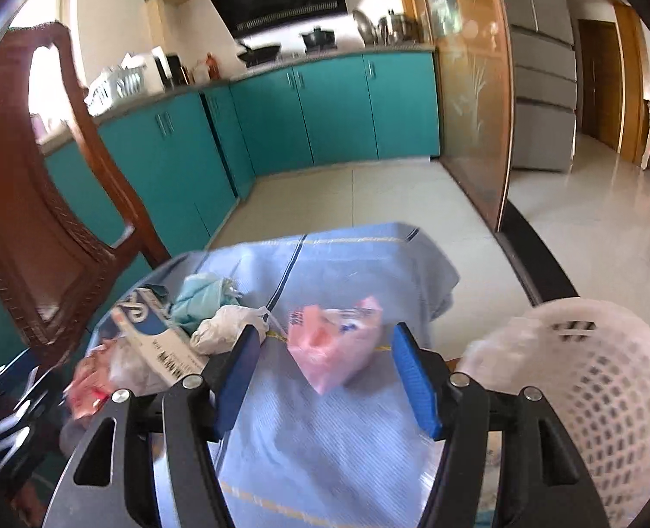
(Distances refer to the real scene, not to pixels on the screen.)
est. distance the point at column 162, row 321 to the point at column 422, row 310:
0.252 m
range to the point at column 253, row 114:
1.446 m
larger camera distance the point at column 503, row 405 or the point at column 541, row 180:
The point at column 541, row 180
the point at column 162, row 321 depth estimate:
0.213 m
depth reading for the point at column 422, row 310:
0.248 m
direct distance the point at column 156, row 315–the point at column 515, row 405:
0.270 m
the point at column 156, row 315 z distance from camera:
0.214 m
the point at column 515, row 405 z-depth:
0.060 m
